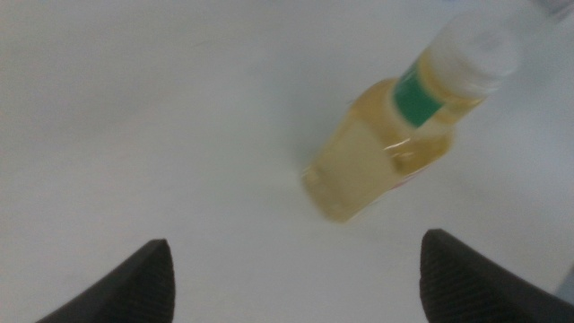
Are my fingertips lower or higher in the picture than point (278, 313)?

higher

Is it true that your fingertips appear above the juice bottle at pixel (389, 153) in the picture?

no

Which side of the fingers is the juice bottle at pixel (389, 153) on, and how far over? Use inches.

2.4 in to the right

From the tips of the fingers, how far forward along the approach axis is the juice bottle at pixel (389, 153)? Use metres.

0.143 m

